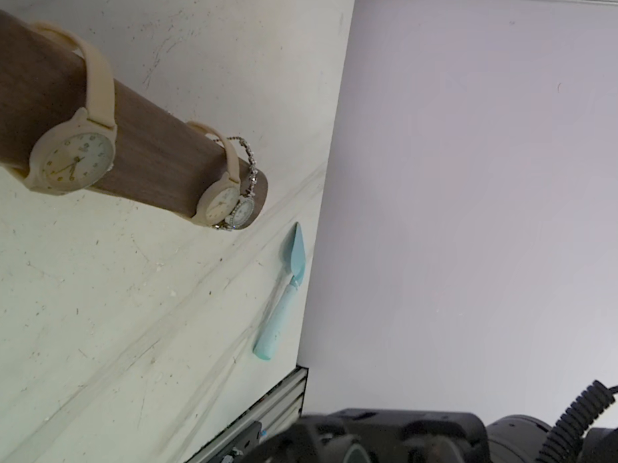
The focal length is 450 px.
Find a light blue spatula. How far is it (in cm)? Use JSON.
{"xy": [268, 338], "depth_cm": 61.4}
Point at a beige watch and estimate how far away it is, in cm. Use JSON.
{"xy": [72, 155], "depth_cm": 18.8}
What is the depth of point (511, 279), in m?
0.806
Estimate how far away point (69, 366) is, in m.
0.315
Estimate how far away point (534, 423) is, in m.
0.230
